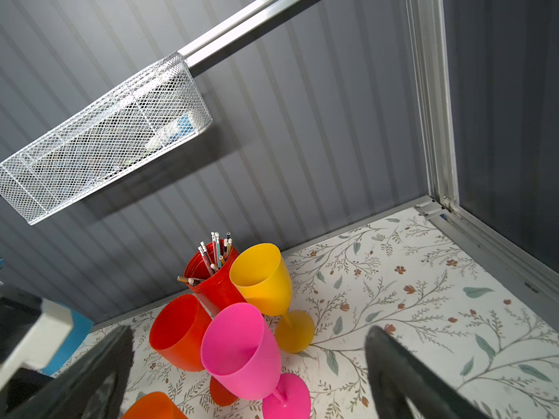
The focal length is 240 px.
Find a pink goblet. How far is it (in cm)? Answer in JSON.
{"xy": [238, 328], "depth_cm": 31.5}
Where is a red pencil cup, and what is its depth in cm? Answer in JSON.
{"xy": [217, 293], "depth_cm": 41.1}
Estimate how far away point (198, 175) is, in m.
0.538
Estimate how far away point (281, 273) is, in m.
0.333
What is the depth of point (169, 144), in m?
0.375
